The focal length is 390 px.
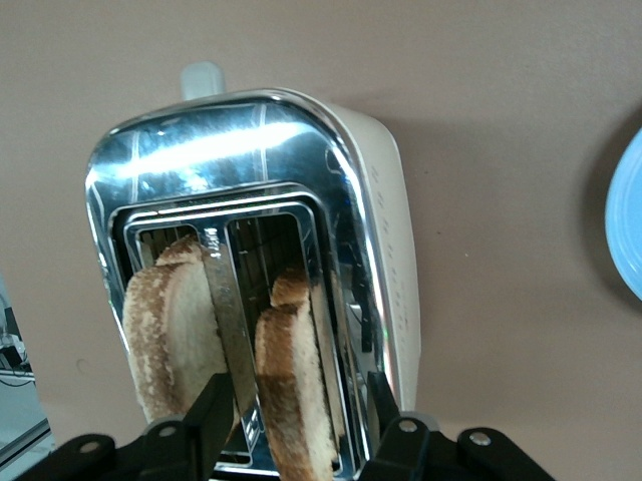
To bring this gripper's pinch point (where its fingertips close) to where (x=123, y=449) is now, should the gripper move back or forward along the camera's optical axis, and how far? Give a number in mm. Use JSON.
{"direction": "back", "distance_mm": 52}

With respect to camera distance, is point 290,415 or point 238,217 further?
point 238,217

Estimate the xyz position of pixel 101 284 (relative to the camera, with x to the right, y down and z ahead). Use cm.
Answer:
(-26.1, 4.6, 45.4)

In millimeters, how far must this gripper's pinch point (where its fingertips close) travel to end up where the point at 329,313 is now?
37

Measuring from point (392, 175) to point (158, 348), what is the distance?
0.562 feet

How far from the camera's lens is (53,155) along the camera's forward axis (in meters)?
0.425

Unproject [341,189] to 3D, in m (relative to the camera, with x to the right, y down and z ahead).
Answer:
(0.007, -0.023, 0.164)

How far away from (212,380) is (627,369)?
34.8 cm

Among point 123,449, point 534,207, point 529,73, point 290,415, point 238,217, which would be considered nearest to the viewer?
point 123,449

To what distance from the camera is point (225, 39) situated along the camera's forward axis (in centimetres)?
34.3

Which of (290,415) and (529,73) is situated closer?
(290,415)

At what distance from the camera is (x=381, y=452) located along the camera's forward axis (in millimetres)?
98

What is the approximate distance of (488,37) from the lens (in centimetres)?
29.0

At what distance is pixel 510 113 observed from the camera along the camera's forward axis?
0.299m

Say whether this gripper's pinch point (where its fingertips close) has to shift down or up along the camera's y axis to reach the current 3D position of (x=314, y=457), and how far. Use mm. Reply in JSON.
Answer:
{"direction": "down", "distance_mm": 30}

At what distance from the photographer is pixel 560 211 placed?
30.6 centimetres

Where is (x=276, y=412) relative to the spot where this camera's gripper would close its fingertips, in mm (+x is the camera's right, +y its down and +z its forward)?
(-9, 6, -8)

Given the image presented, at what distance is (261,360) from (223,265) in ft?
0.177

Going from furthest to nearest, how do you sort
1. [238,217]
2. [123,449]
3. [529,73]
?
[529,73]
[238,217]
[123,449]

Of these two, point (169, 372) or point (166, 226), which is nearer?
point (169, 372)

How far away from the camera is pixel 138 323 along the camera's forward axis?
156 mm

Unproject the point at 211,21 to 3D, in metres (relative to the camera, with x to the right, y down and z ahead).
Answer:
(-0.100, -0.199, 0.343)

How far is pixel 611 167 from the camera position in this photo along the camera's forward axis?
0.950 ft

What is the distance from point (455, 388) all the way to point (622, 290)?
0.163 meters

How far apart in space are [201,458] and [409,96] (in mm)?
291

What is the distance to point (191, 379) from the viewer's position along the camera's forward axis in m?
0.169

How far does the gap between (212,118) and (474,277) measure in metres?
0.259
